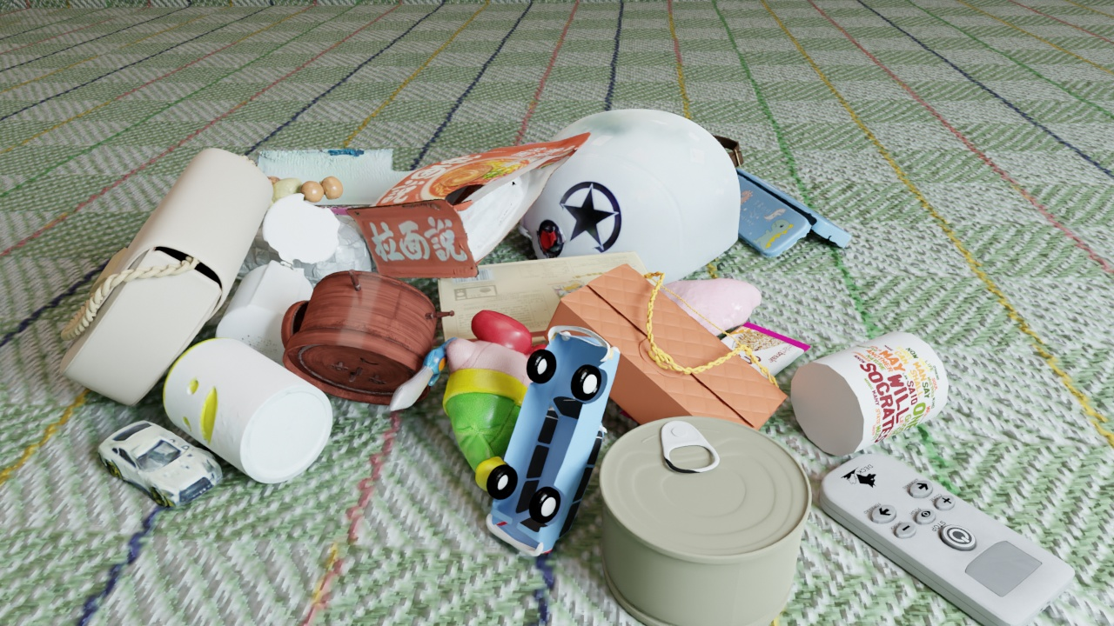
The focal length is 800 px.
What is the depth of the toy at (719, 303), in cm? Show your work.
Edges: (665, 294), (761, 294)
Real size ≈ 9.2 cm
Size in pixels = 761 - 665 = 96 px
Depth = focal length * real size / size in pixels = 800 * 9.2 / 96 = 76.7 cm
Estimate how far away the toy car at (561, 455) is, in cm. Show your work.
Edges: (589, 329), (516, 548)
Real size ≈ 15.8 cm
Size in pixels = sqrt((589 - 516)^2 + (548 - 329)^2) = 231 px
Depth = focal length * real size / size in pixels = 800 * 15.8 / 231 = 54.7 cm
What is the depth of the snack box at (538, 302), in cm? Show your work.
Edges: (438, 289), (646, 271)
Real size ≈ 19.8 cm
Size in pixels = sqrt((646 - 438)^2 + (289 - 271)^2) = 209 px
Depth = focal length * real size / size in pixels = 800 * 19.8 / 209 = 75.8 cm
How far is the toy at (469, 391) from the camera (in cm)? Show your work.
Edges: (491, 311), (483, 490)
Real size ≈ 13.8 cm
Size in pixels = sqrt((491 - 483)^2 + (490 - 311)^2) = 179 px
Depth = focal length * real size / size in pixels = 800 * 13.8 / 179 = 61.7 cm
